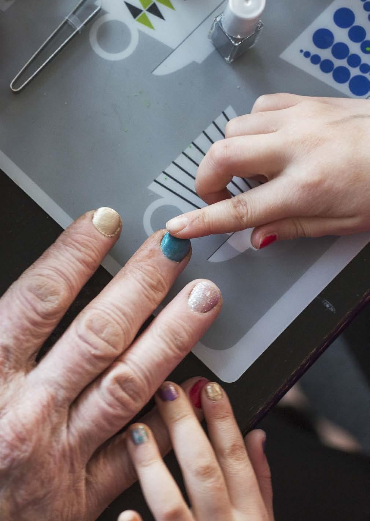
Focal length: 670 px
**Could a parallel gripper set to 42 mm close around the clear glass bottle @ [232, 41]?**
yes

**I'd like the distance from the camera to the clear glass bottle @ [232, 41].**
37.2 cm

